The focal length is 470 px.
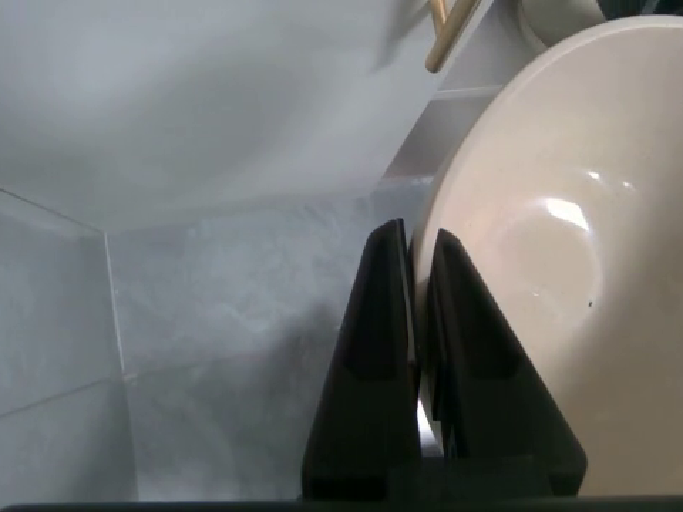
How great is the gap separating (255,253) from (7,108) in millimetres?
486

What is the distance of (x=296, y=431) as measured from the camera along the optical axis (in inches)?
31.60

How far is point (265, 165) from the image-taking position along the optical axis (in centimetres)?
53.6

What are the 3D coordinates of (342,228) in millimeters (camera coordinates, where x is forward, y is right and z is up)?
(822, 4, 48)

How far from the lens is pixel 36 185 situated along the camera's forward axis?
0.48 metres

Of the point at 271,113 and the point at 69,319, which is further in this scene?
the point at 69,319

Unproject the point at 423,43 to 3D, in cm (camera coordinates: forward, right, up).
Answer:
(32.0, 5.7, 14.8)

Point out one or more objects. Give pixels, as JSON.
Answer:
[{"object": "large bowl", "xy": [636, 256]}]

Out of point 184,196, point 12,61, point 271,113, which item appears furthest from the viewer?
point 184,196

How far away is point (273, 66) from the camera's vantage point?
323mm

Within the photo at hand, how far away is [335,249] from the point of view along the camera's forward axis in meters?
0.82

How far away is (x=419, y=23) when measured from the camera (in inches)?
11.58

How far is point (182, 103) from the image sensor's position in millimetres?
356

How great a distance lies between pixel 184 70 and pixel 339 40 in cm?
10.3

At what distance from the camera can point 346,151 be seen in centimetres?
52.5

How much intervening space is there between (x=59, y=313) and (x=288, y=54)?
487 millimetres

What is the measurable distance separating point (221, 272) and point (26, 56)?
1.741 feet
